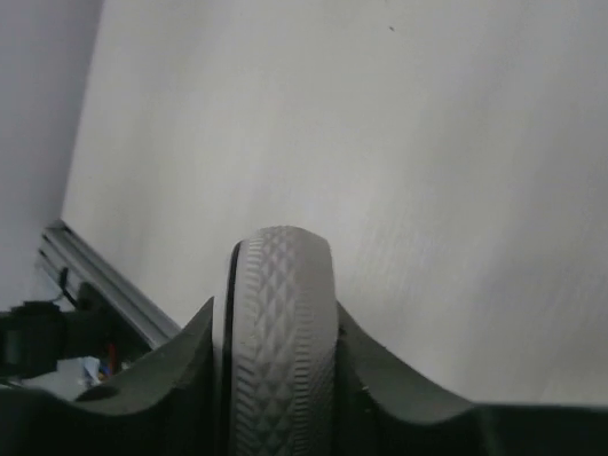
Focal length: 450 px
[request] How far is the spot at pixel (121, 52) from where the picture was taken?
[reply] 0.638m
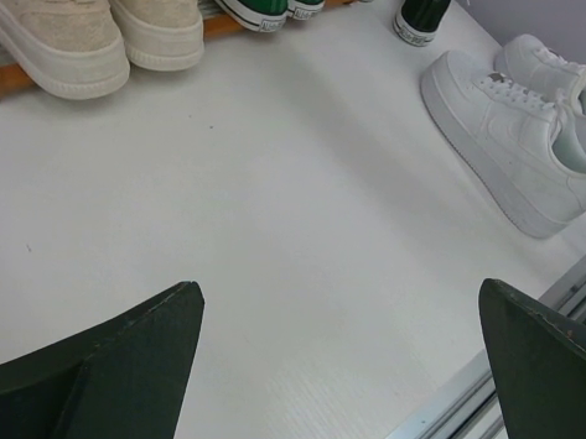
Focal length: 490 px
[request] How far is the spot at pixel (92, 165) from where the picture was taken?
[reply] 0.437m
